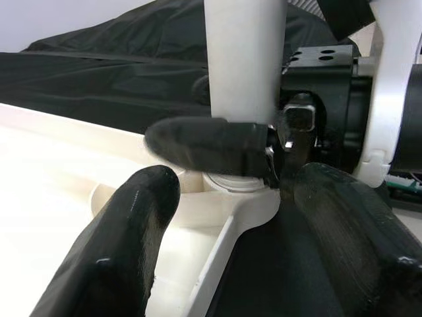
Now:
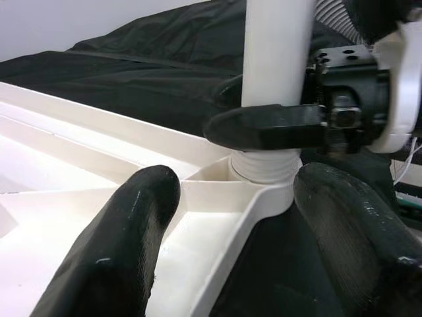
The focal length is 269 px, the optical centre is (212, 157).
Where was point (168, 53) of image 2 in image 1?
[133, 49]
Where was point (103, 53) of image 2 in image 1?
[62, 53]
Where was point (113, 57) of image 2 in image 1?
[73, 56]
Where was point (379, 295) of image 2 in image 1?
on the gripper
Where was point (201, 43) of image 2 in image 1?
[168, 36]
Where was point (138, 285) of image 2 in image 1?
on the gripper
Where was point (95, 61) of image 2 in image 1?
[53, 62]
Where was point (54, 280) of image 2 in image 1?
on the gripper
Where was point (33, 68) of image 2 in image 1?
out of view
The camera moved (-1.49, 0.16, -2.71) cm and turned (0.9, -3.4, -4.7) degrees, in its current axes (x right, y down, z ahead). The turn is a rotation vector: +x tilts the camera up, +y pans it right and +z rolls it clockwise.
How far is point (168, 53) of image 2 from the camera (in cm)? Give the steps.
Same point in image 1: (133, 49)
Lens distortion: small
Corrected for the turn = (133, 49) rotated by (-0.9, 3.4, 4.7) degrees = (159, 50)
Shift in x = 159 - 168 = -9 px, too small to triangulate
Depth by eye ≈ 63.0 cm
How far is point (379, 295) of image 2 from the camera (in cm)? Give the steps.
Same point in image 1: it moves with the camera, so can't triangulate
Depth by eye ≈ 5.8 cm
